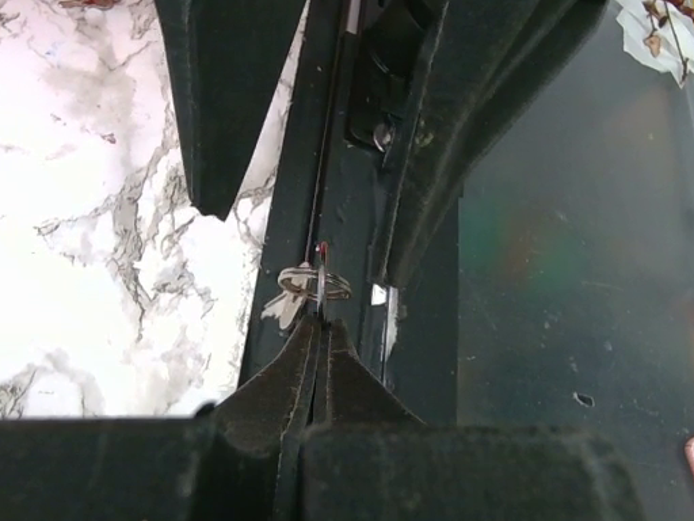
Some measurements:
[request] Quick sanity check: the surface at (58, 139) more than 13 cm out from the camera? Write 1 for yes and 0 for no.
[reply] 1
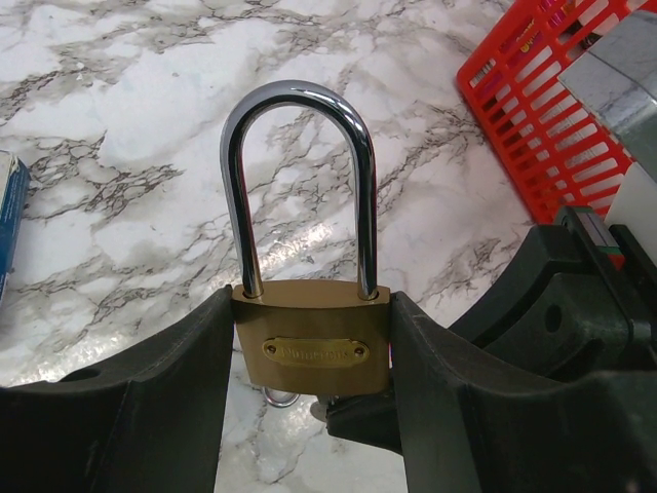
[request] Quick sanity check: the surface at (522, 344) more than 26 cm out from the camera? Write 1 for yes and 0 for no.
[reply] 0
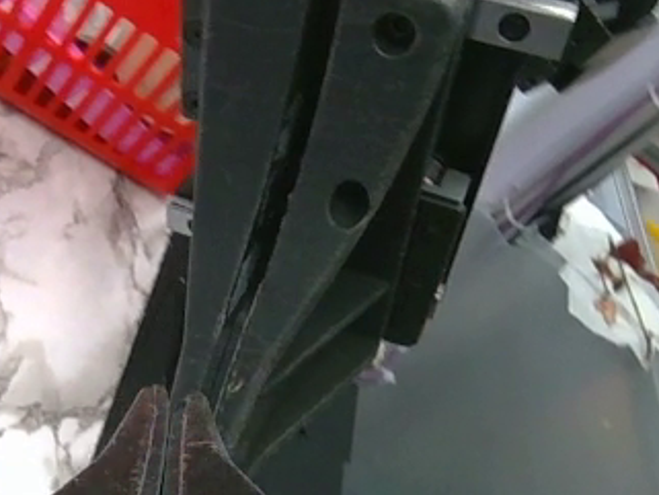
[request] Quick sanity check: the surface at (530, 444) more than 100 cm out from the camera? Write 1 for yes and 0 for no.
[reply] 0
